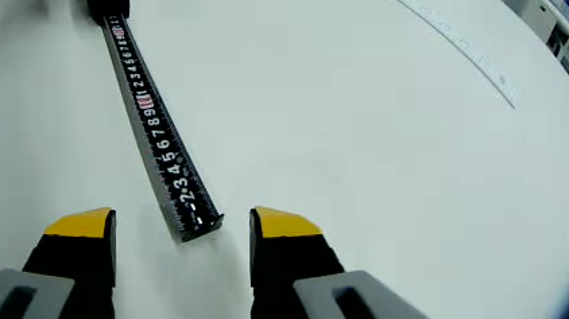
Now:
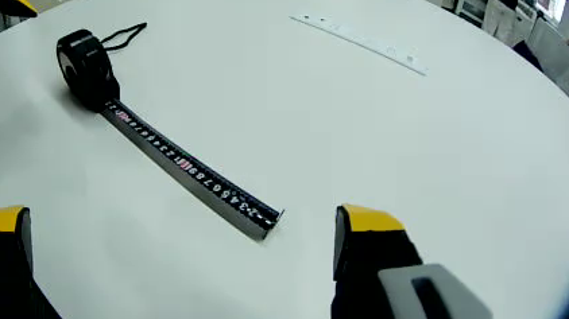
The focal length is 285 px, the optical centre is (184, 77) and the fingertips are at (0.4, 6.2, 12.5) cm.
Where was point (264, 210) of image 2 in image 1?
[202, 201]
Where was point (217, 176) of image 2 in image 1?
[172, 131]
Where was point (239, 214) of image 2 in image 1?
[167, 194]
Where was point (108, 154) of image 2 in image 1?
[83, 67]
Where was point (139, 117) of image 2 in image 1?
[133, 39]
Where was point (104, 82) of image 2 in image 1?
out of view
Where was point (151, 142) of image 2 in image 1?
[127, 65]
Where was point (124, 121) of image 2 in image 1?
[115, 38]
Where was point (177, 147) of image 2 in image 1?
[150, 79]
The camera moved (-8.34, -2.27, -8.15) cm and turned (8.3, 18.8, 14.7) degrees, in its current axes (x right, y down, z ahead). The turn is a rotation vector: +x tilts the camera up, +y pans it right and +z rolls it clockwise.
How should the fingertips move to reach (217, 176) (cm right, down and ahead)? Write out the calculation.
Same point in image 1: (172, 131)
Lens distortion: small
Corrected for the turn = (172, 131) rotated by (-8.3, -18.8, -14.7) degrees = (94, 194)
Parallax in x = 94 − 217 = -123 px
Pixels from centre = 94 − 184 = -90 px
Depth = (focal length × move right − pixels from centre × move ahead) ÷ parallax = (285 × (-8.34) − (-90) × (-8.15)) ÷ (-123) = (-2376.9 − 733.5) ÷ (-123) = -3110.4 ÷ (-123) = 25.3 cm
Right of the camera ≈ 3.1 cm
Down from the camera ≈ 9.3 cm
From the fingertips = (right, down, depth) − fingertips = (3.1, 9.3, 25.3) − (0.4, 6.2, 12.5) = (2.7, 3.1, 12.8) cm
Would the fingertips close on that exact spot? no
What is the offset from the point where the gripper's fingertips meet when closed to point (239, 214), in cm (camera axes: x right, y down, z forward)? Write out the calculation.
Same point in image 1: (167, 194)
Lens distortion: large, but it mostly cancels out here
Corrected for the turn = (167, 194) rotated by (-8.3, -18.8, -14.7) degrees = (105, 268)
Parallax in x = 105 − 239 = -134 px
Pixels from centre = 105 − 184 = -79 px
Depth = (focal length × move right − pixels from centre × move ahead) ÷ parallax = (285 × (-8.34) − (-79) × (-8.15)) ÷ (-134) = (-2376.9 − 643.85) ÷ (-134) = -3020.75 ÷ (-134) = 22.5 cm
Right of the camera ≈ 4.8 cm
Down from the camera ≈ 12.0 cm
From the fingertips = (right, down, depth) − fingertips = (4.8, 12.0, 22.5) − (0.4, 6.2, 12.5) = (4.4, 5.8, 10.0) cm
Would the fingertips close on that exact spot? no
